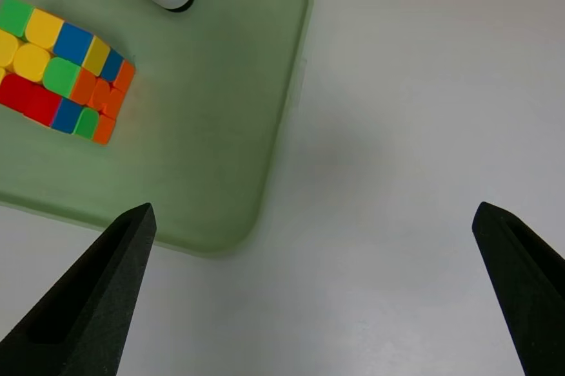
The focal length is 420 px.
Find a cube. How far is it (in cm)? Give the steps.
Position in the image: (54, 71)
Edge pixels: (33, 120), (76, 25)
Size in pixels = sqrt((76 - 33)^2 + (120 - 25)^2) = 104 px
Physical size ≈ 5.5 cm
Distance from the camera = focal length * physical size / size in pixels = 420 * 5.5 / 104 = 22.2 cm
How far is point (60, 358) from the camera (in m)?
0.069
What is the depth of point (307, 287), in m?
0.271
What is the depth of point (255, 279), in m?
0.274
